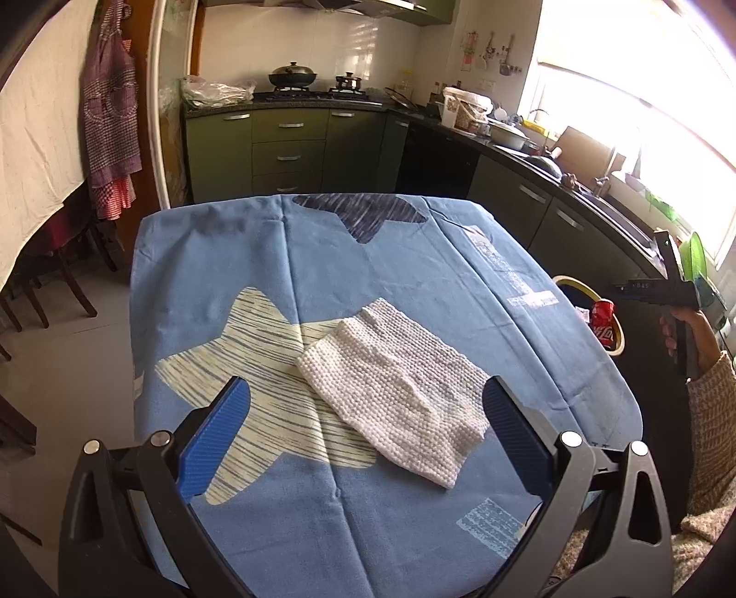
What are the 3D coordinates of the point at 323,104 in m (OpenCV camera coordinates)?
(-0.256, -1.177, 1.386)

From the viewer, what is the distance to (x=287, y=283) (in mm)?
325

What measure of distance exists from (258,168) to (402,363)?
169.3cm

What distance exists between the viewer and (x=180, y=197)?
1220mm

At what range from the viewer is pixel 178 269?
312 millimetres

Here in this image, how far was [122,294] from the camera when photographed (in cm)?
110.8

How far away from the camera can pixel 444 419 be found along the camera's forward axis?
0.739 ft

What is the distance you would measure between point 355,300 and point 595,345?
14.68 inches

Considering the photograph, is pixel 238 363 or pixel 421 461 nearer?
pixel 421 461

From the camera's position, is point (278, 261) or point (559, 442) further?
point (278, 261)

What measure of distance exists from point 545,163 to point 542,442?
1.280 metres

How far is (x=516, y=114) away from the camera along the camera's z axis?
122.2 centimetres

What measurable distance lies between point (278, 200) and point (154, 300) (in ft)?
0.813

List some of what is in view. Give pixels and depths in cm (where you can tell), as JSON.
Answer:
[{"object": "hanging apron", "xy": [110, 120]}, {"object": "blue tablecloth", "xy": [321, 257], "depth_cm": 36.9}, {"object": "bin", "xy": [614, 343]}, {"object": "white knitted cloth", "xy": [395, 395], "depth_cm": 24.2}]

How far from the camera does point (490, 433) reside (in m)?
0.225

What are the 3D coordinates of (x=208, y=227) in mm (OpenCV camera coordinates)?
(-240, -112, 374)

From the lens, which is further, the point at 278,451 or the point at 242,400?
the point at 278,451

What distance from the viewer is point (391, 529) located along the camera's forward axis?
15.7 centimetres
